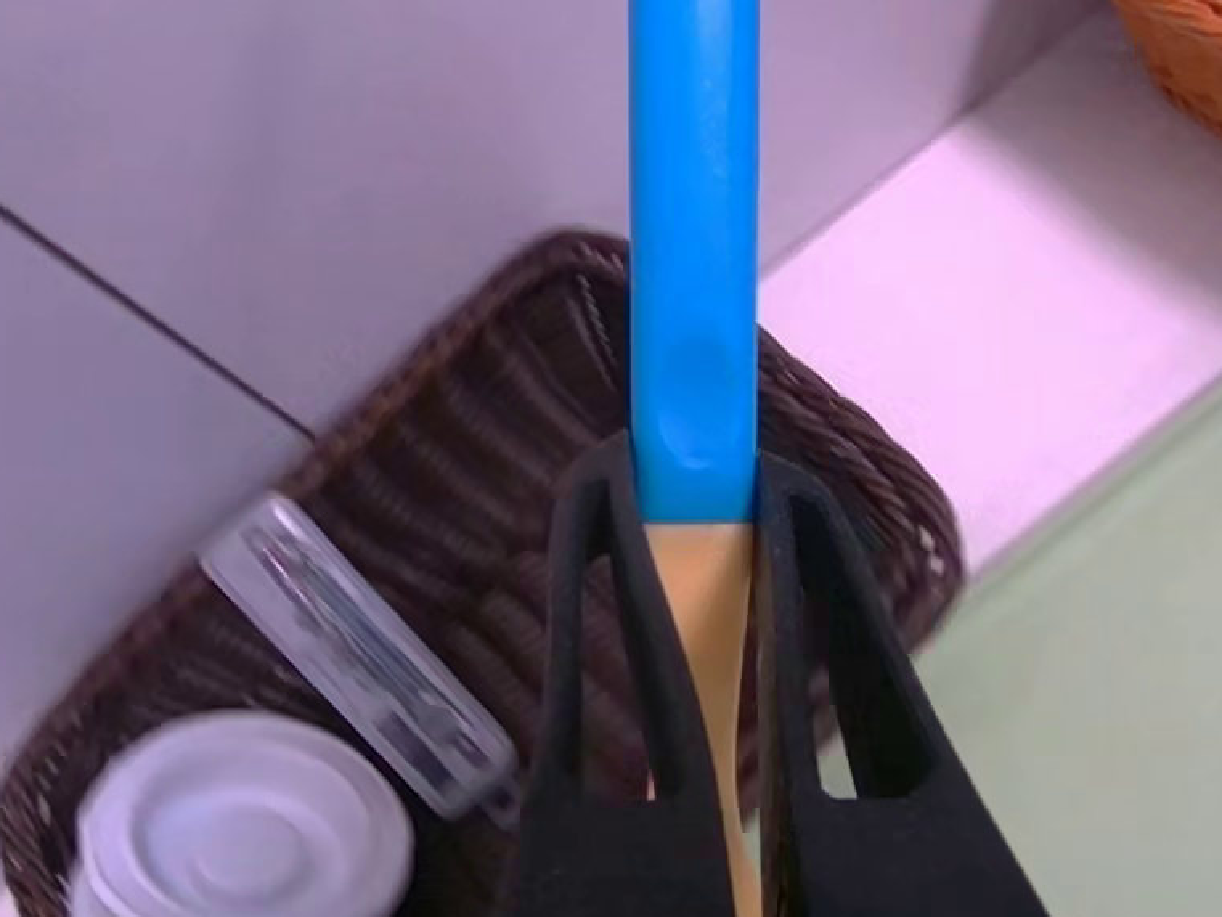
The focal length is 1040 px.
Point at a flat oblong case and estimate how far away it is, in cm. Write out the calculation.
Pixel: (365, 649)
Edge pixels: (334, 708), (413, 632)
Span in the image = sqrt((413 - 334)^2 + (708 - 632)^2) = 110 px
Real span: about 3.7 cm
Depth = focal length * real span / span in the image = 1040 * 3.7 / 110 = 35.0 cm
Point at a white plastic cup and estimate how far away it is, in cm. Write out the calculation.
Pixel: (240, 858)
Edge pixels: (76, 844), (402, 899)
Span in the image = sqrt((402 - 76)^2 + (899 - 844)^2) = 331 px
Real span: about 10.6 cm
Depth = focal length * real span / span in the image = 1040 * 10.6 / 331 = 33.3 cm
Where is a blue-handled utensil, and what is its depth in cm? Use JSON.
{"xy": [696, 254], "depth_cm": 11.7}
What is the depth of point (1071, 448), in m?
0.387
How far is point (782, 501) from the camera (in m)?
0.118
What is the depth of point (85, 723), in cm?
38.2
